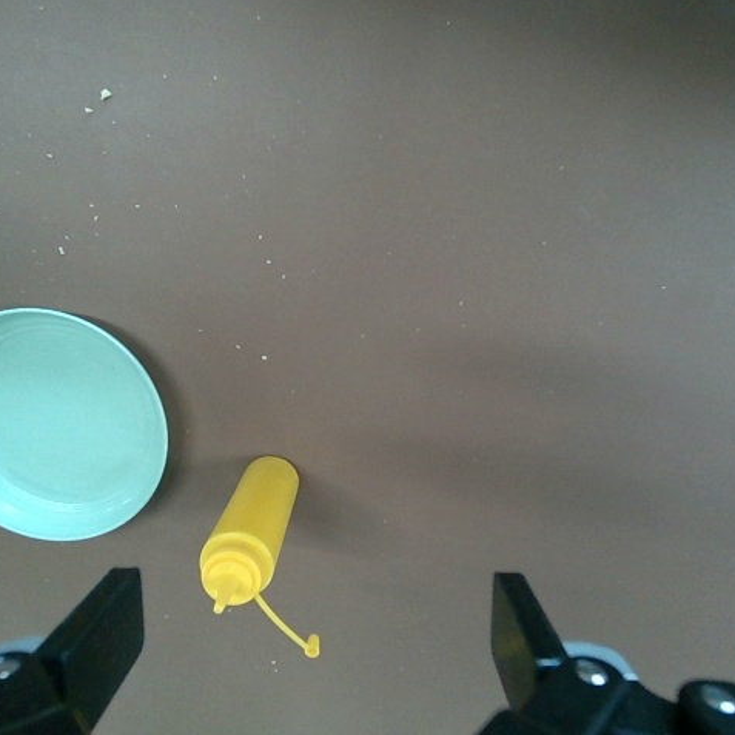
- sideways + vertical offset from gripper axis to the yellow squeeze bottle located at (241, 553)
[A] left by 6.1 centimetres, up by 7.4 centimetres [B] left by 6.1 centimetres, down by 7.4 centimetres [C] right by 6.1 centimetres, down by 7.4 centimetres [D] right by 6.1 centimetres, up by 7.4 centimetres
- B
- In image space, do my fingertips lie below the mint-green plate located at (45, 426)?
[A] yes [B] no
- A
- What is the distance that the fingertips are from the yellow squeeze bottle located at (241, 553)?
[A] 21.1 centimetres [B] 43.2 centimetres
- A
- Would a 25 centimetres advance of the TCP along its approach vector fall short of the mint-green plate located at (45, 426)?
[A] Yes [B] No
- A
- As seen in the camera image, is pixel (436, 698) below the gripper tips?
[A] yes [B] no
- A
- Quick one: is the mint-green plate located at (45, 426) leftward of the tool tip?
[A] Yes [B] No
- A
